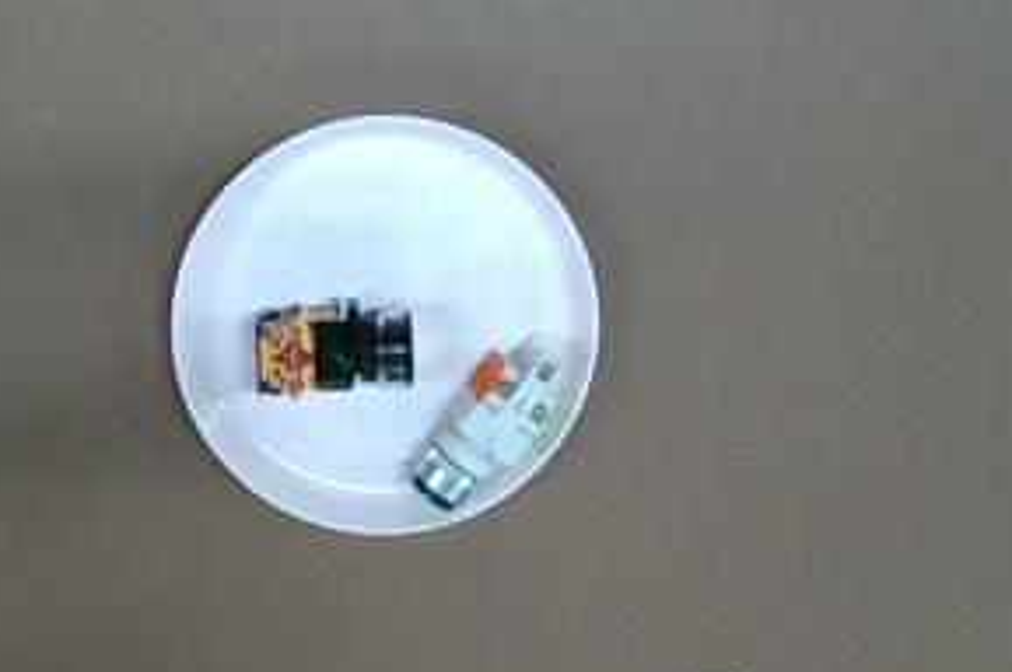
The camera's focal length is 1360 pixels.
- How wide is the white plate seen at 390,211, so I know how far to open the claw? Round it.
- 19 centimetres.
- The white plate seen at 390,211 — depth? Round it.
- 59 centimetres.
